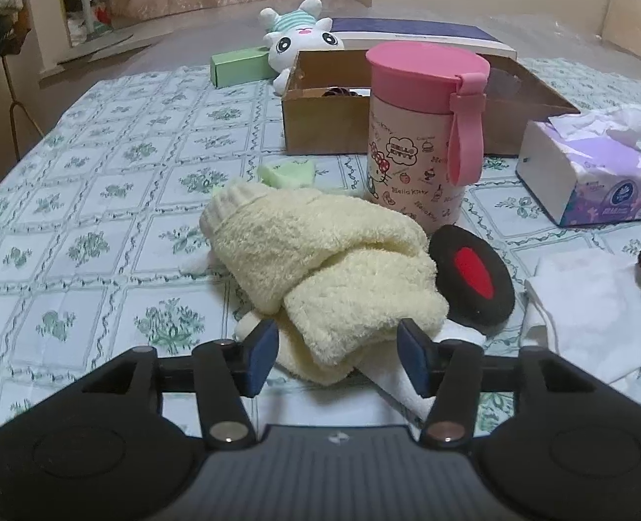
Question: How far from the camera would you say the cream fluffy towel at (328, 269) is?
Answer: around 18.8 cm

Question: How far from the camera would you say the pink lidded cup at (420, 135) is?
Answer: around 23.4 cm

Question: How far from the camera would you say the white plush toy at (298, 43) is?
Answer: around 48.9 cm

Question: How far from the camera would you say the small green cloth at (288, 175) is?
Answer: around 34.2 cm

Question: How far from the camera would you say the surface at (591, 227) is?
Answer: around 27.7 cm

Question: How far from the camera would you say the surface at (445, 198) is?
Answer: around 27.1 cm

